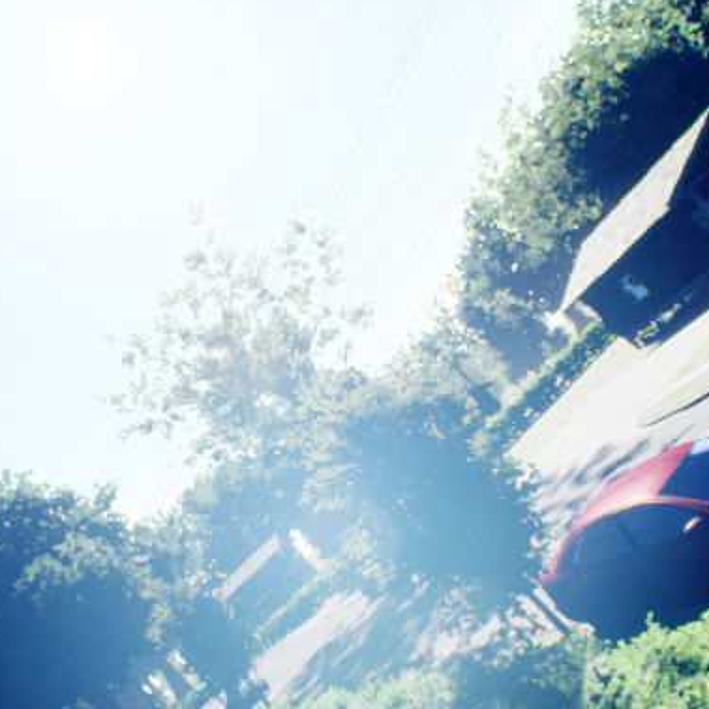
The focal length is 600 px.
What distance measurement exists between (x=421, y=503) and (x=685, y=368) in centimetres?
1668

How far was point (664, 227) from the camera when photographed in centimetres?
3274

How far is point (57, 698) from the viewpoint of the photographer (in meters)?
37.4

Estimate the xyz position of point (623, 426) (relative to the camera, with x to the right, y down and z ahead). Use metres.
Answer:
(8.65, 2.55, 20.56)

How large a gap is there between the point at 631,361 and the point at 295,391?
79.6 ft

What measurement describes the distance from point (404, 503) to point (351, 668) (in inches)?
576

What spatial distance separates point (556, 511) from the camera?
57.9 feet

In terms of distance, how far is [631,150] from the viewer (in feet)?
183

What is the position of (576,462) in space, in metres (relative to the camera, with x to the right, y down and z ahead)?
(7.55, 3.90, 21.38)

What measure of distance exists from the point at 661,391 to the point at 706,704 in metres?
19.4

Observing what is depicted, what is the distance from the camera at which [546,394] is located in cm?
5148

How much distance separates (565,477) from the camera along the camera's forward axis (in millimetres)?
20648

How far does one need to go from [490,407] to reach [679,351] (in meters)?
33.8

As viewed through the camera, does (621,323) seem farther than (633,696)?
Yes

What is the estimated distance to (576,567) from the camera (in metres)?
8.46

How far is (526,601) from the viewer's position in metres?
12.8

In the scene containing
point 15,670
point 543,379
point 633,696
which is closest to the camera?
point 633,696

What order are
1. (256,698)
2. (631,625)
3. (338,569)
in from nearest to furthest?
(631,625), (256,698), (338,569)

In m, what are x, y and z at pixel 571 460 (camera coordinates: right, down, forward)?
(7.66, 4.00, 22.27)

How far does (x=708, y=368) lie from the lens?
60.7ft

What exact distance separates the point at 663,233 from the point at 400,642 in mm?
24965

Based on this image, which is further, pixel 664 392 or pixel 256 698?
pixel 256 698
